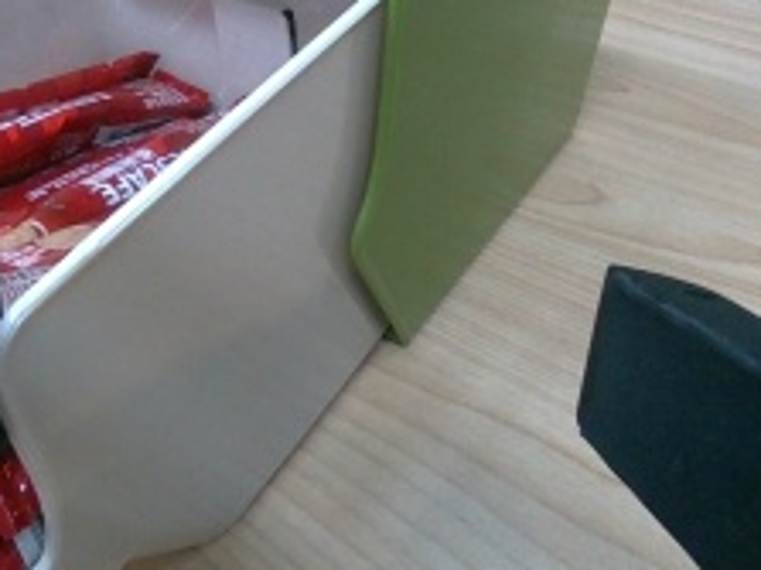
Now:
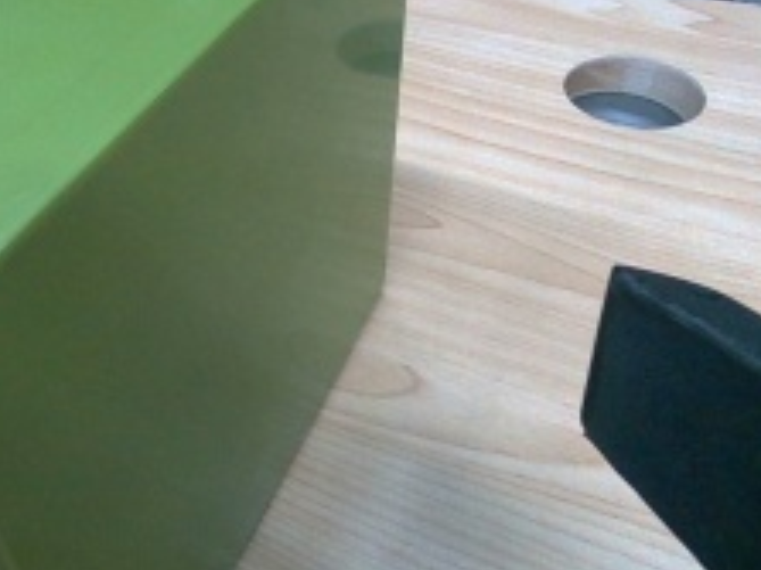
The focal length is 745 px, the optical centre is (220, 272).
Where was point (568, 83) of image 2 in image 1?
out of view
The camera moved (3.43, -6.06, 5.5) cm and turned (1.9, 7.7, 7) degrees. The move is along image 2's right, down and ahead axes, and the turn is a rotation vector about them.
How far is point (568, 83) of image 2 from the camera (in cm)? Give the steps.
Match in image 1: out of view, so can't triangulate
Depth ≈ 30.4 cm
